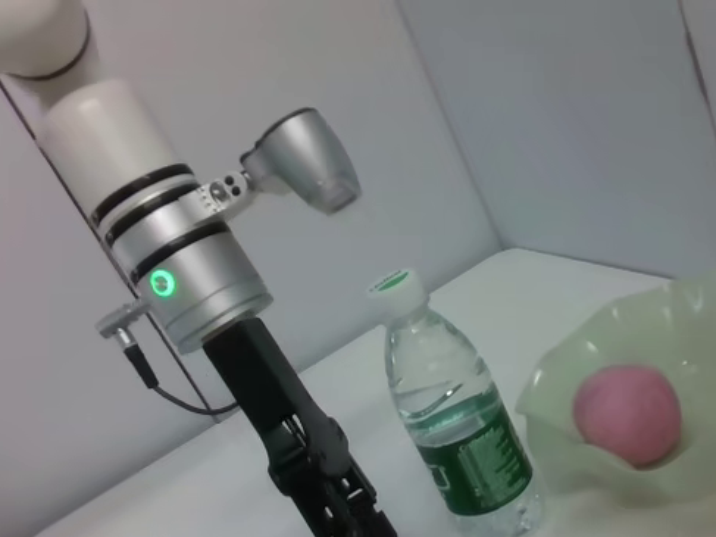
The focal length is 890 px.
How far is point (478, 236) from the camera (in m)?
1.005
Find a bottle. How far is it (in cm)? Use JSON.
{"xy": [441, 386], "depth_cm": 50.4}
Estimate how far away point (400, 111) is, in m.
0.933
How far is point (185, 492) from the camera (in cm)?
79.9
